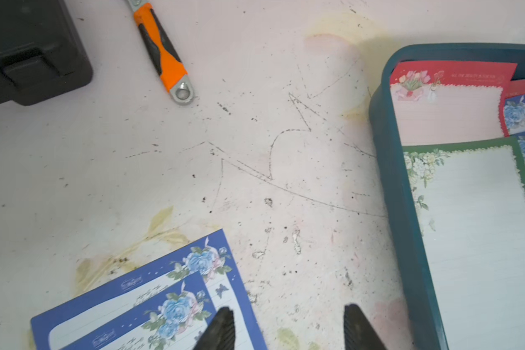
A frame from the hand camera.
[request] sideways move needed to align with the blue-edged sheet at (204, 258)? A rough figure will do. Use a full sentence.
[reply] I need to move sideways to line up with the blue-edged sheet at (204, 258), and the move is 8 centimetres to the left.
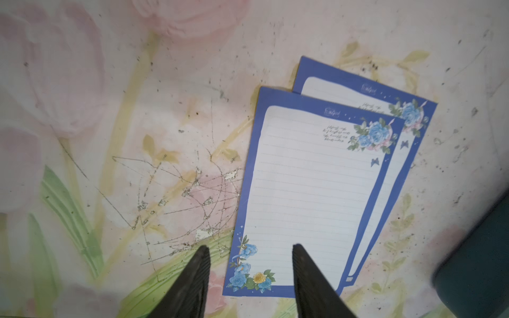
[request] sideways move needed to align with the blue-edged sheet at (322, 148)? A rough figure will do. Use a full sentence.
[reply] I need to move sideways to line up with the blue-edged sheet at (322, 148), and the move is 8 centimetres to the right.
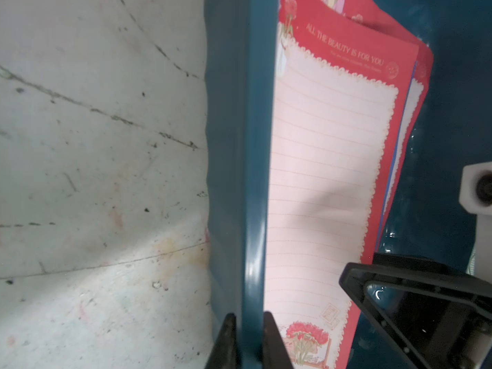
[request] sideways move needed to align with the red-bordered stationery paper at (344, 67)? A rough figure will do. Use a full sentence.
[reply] I need to move sideways to line up with the red-bordered stationery paper at (344, 67), and the move is 6 centimetres to the right.
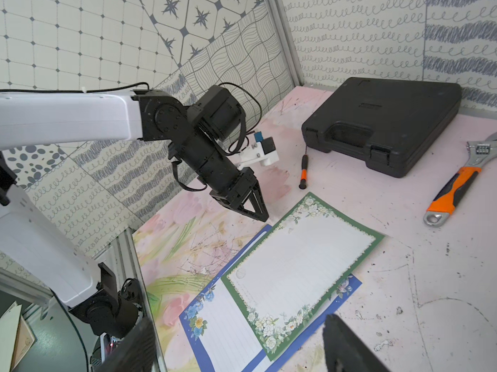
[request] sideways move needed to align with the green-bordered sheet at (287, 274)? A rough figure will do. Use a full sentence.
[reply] I need to move sideways to line up with the green-bordered sheet at (287, 274), and the move is 9 centimetres to the right.
